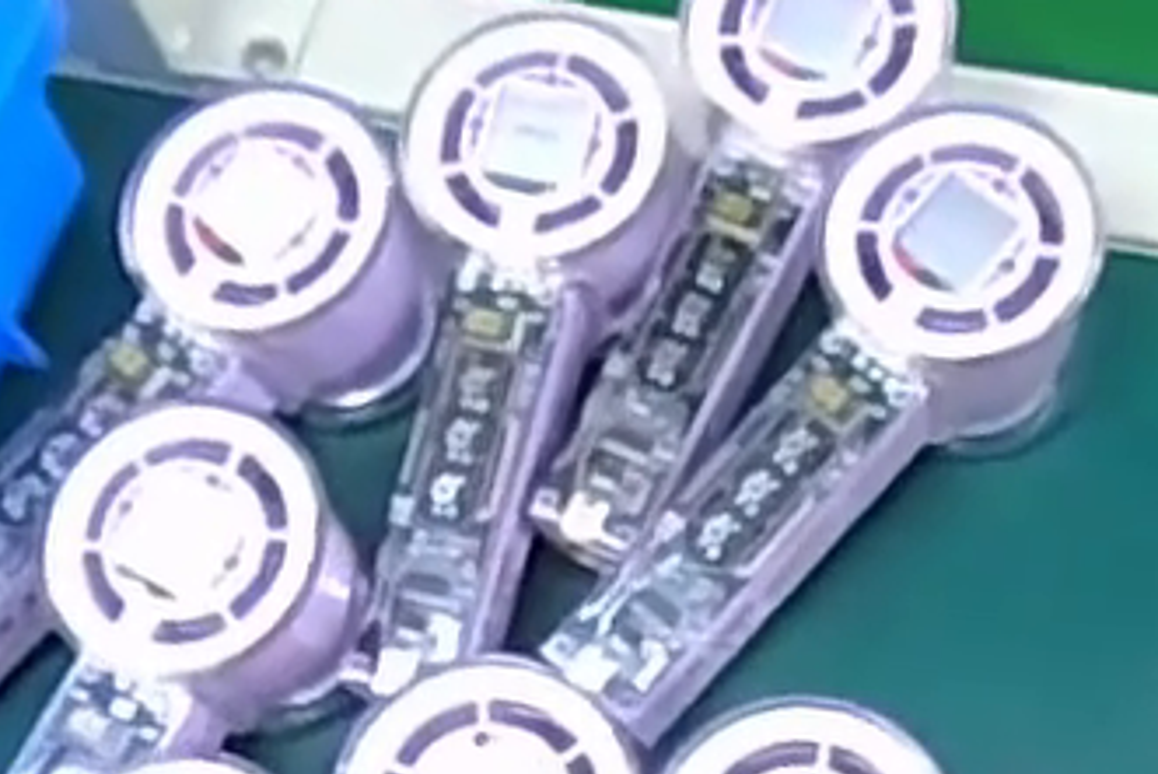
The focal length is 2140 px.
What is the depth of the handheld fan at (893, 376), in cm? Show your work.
Endpoints: (1043, 124), (646, 748)
Real span ≈ 15.9 cm
Apparent span = √((1043 − 646)² + (748 − 124)²) = 740 px
Depth = focal length × real span / apparent span = 2140 × 15.9 / 740 = 46.0 cm
